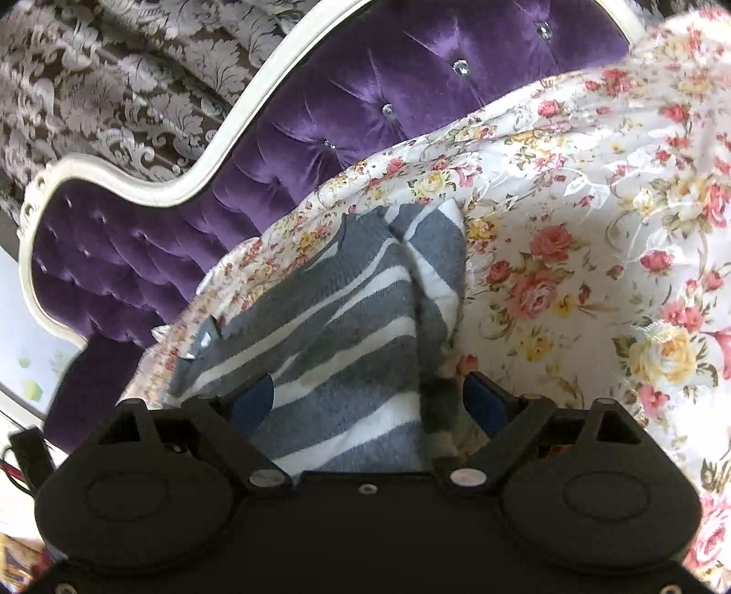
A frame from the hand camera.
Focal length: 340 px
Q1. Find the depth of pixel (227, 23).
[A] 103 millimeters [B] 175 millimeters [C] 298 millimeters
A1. [C] 298 millimeters

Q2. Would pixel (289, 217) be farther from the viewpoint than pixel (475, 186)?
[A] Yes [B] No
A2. [A] Yes

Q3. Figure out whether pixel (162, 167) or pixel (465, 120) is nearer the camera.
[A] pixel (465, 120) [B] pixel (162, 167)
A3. [A] pixel (465, 120)

